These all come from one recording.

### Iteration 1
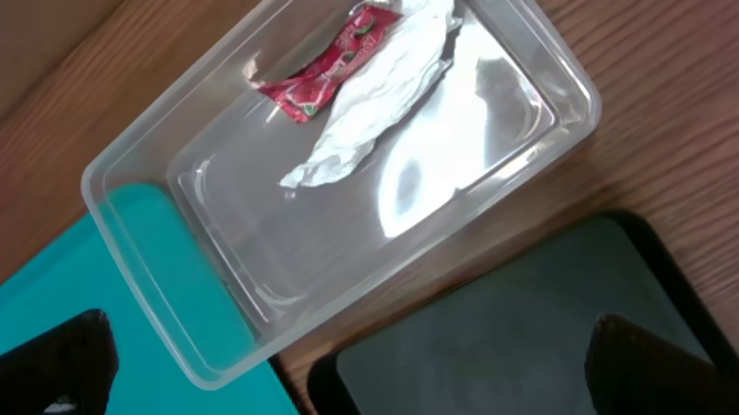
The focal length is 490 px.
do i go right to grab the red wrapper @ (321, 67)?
no


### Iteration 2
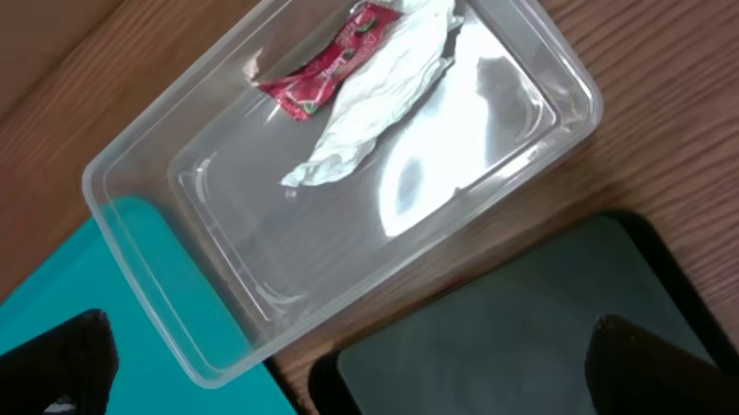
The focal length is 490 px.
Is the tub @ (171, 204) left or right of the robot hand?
Left, that's it.

